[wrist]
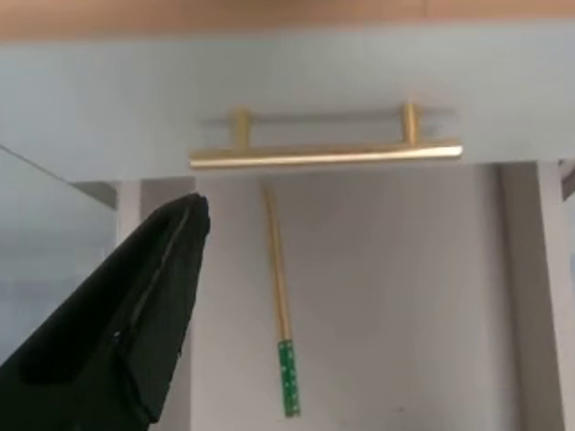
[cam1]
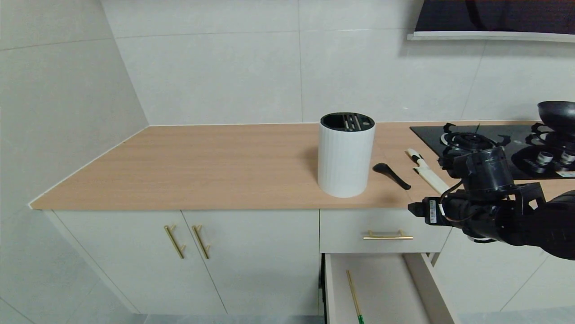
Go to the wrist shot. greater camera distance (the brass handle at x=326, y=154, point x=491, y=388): point x=491, y=388
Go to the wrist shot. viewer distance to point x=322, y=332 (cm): 55.1
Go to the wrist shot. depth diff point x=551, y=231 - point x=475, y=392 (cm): -11.9
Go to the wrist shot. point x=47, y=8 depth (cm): 22.4
